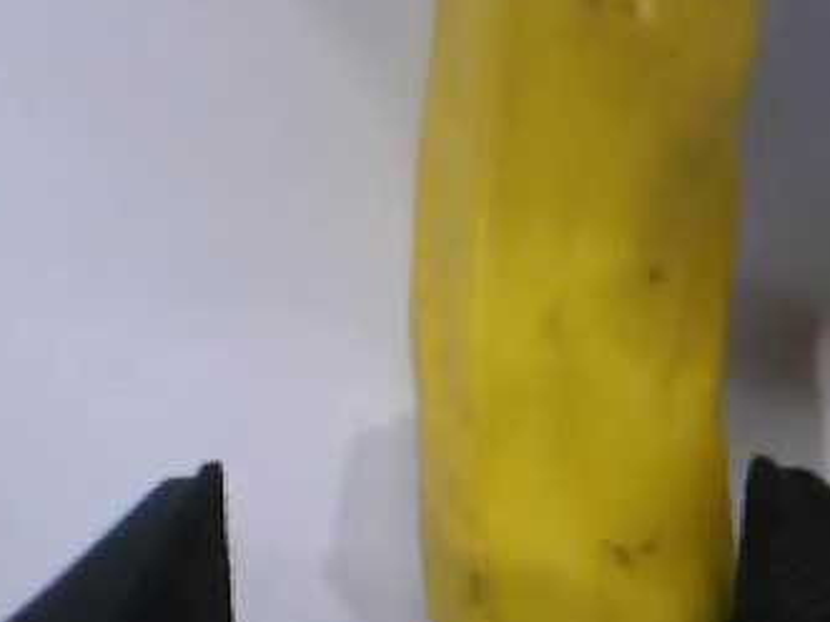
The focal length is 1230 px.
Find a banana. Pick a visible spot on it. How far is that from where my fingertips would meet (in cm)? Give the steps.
Where the fingertips would meet: at (482, 550), depth: about 12.1 cm
Banana: at (598, 23), depth: about 12.2 cm
Forward = object depth - fingertip depth = 12.2 - 12.1 = 0.1 cm
Right of the fingertips: about 1.1 cm
Down from the fingertips: about -5.2 cm
Straight-line distance = sqrt(forward^2 + right^2 + down^2) = sqrt(0.1^2 + 1.1^2 + (-5.2)^2) = 5.3 cm
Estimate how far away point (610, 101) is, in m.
0.123
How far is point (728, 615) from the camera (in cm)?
12.8
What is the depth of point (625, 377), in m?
0.123
